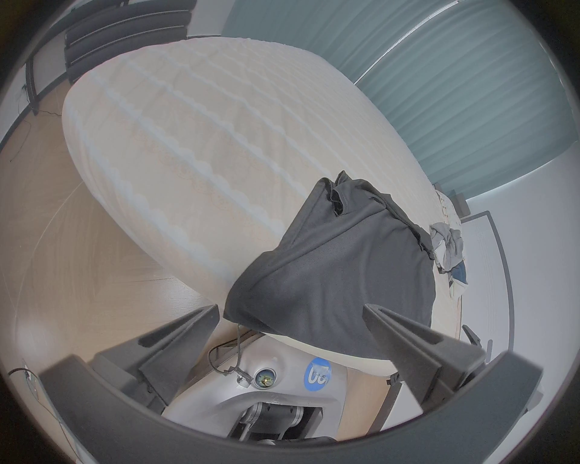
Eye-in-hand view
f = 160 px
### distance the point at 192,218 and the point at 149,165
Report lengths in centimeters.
around 8.2cm

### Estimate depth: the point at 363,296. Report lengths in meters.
around 0.223m

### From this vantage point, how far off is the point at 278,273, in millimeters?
around 170mm

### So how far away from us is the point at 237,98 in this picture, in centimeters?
around 21.4cm

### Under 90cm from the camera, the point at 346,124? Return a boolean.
true

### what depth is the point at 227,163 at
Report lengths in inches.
around 7.0in

